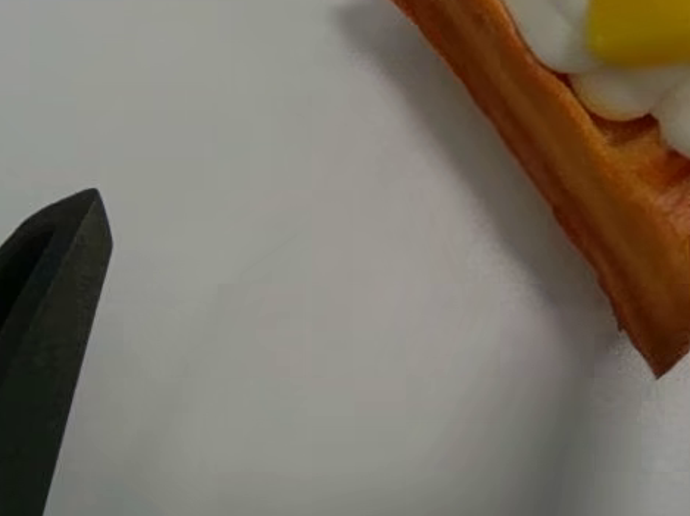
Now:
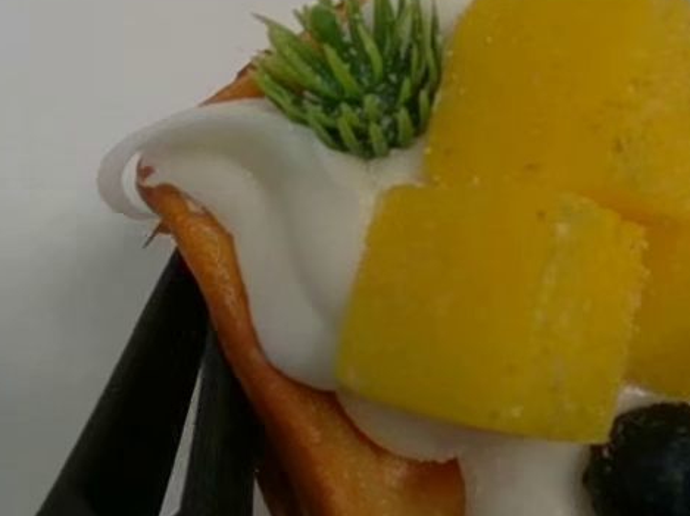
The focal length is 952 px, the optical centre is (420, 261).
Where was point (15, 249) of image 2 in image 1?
out of view
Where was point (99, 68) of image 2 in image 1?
out of view
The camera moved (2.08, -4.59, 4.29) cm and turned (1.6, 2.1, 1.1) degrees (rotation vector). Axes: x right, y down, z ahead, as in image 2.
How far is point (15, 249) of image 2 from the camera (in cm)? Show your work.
In image 1: out of view, so can't triangulate
Depth ≈ 15.0 cm
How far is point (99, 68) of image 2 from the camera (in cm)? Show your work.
In image 1: out of view, so can't triangulate
Depth ≈ 15.5 cm
